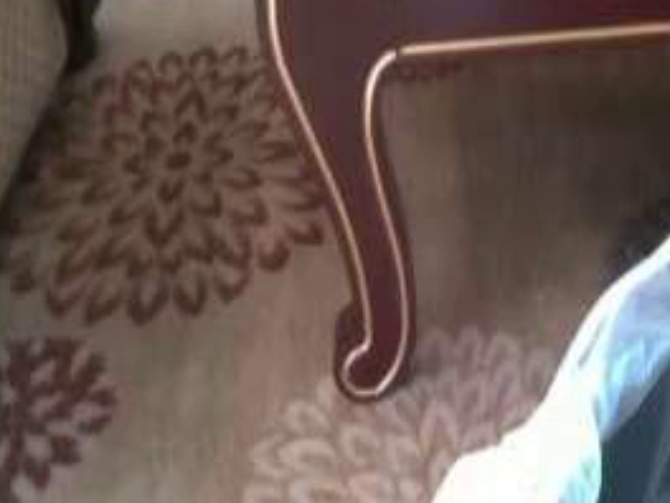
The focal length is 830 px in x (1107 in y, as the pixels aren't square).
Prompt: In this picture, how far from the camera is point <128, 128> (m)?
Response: It's roughly 1.384 m from the lens.

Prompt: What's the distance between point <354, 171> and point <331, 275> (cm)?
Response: It's about 28.0 cm.

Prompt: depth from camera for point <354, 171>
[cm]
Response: Around 82.9 cm.

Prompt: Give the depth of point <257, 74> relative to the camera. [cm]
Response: Around 144.6 cm.

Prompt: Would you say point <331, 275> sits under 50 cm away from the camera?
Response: no

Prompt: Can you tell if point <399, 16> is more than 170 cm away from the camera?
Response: no

